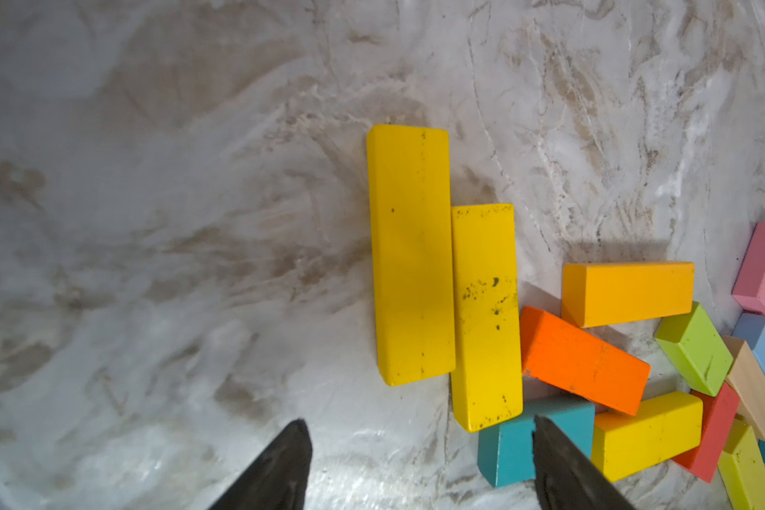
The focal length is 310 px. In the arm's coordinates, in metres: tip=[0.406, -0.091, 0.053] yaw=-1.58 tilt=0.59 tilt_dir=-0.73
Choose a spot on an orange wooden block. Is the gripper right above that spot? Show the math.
Orange wooden block: at (569, 359)
Where the gripper would land: (380, 380)
Error right in the image ≈ 0.093 m
Error up in the image ≈ 0.001 m
Image right, in the arm's axes = (cos(yaw), sin(yaw)) = (cos(-1.58), sin(-1.58)) = (-0.009, -1.000)
Image up, in the arm's axes = (-sin(yaw), cos(yaw)) = (1.000, -0.009)
Move = error right · image right + error up · image up = 0.093 · (-0.009, -1.000) + 0.001 · (1.000, -0.009) = (0.000, -0.093) m
New position = tip + move = (0.406, -0.091) + (0.000, -0.093) = (0.406, -0.184) m
Distance to move = √(0.000² + (-0.093)²) = 0.093 m
Lined up (within 0.02 m)? 0.093 ≥ 0.02, so no
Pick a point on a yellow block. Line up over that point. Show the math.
Yellow block: at (408, 154)
Where the gripper would land: (380, 380)
Error right in the image ≈ 0.006 m
Error up in the image ≈ 0.086 m
Image right, in the arm's axes = (cos(yaw), sin(yaw)) = (cos(-1.58), sin(-1.58)) = (-0.009, -1.000)
Image up, in the arm's axes = (-sin(yaw), cos(yaw)) = (1.000, -0.009)
Move = error right · image right + error up · image up = 0.006 · (-0.009, -1.000) + 0.086 · (1.000, -0.009) = (0.086, -0.007) m
New position = tip + move = (0.406, -0.091) + (0.086, -0.007) = (0.492, -0.098) m
Distance to move = √(0.086² + (-0.007)²) = 0.086 m
Lined up to begin with (within 0.02 m)? 0.086 ≥ 0.02, so no
